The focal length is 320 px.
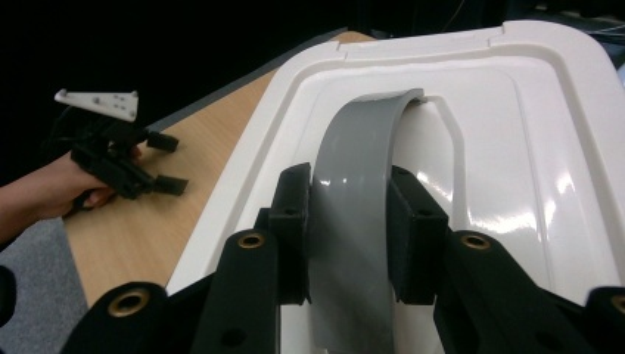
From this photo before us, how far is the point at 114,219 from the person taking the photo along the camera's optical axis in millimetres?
409

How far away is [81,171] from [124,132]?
0.068 meters

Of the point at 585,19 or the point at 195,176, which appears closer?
the point at 195,176

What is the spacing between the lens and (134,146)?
43.6cm

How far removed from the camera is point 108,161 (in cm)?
36.2

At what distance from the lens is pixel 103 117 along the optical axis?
0.357m

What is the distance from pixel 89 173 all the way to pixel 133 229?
0.270 feet

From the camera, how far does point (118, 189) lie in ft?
1.199

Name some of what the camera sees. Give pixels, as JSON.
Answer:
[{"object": "grey handle", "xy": [361, 170]}]

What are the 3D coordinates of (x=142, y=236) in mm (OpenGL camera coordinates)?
(-204, -73, -384)

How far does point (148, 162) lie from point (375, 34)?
1.402m

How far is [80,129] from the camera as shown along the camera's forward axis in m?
0.362

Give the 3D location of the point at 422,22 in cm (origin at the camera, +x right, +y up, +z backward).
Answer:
(50.8, 70.7, -146.8)

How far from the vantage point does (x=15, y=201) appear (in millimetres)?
356

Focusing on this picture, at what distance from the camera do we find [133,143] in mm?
427

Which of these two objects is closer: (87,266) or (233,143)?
(87,266)

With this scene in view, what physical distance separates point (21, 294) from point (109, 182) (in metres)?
1.101

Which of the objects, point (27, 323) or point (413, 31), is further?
point (413, 31)
